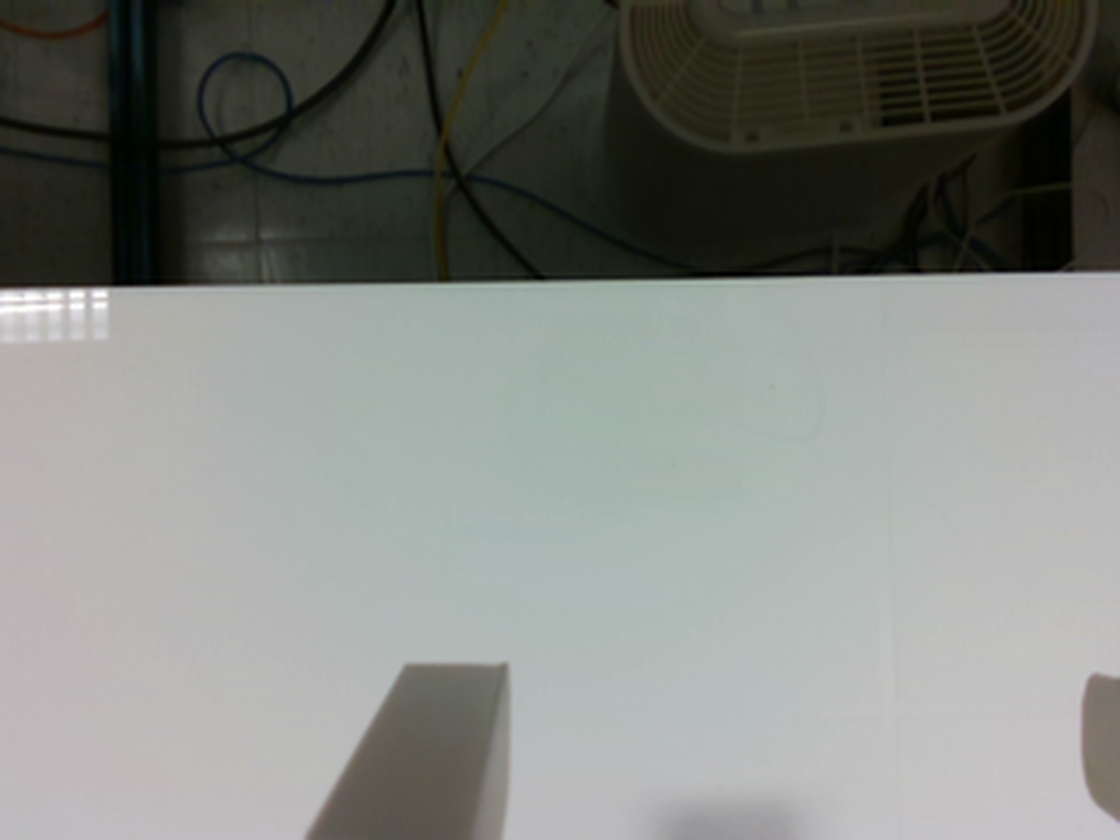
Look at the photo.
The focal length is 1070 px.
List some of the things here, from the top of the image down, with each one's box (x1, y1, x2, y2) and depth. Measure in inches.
1. black cable: [0, 0, 399, 150], 53.3 in
2. black cable: [416, 0, 546, 280], 53.5 in
3. beige air purifier: [606, 0, 1096, 248], 36.0 in

